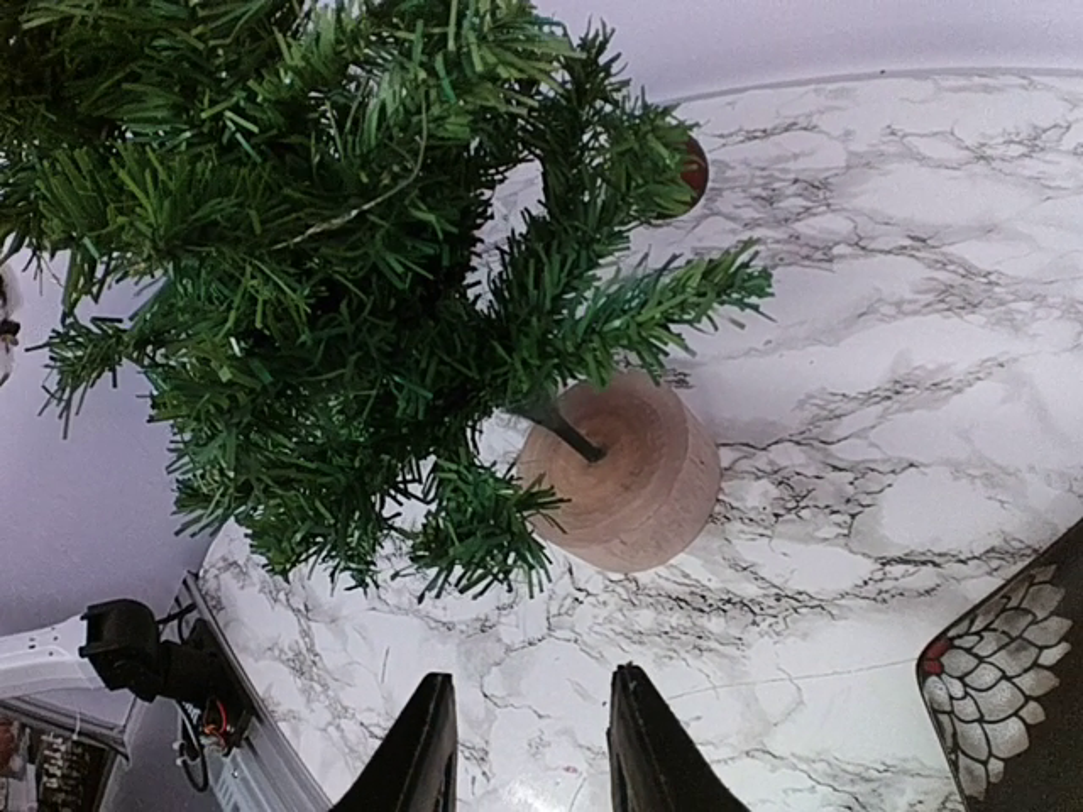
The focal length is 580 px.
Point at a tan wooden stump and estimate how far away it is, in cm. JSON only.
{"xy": [640, 506], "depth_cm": 28.0}
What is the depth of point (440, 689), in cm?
8.6
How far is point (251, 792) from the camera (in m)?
0.407
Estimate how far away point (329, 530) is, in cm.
18.4
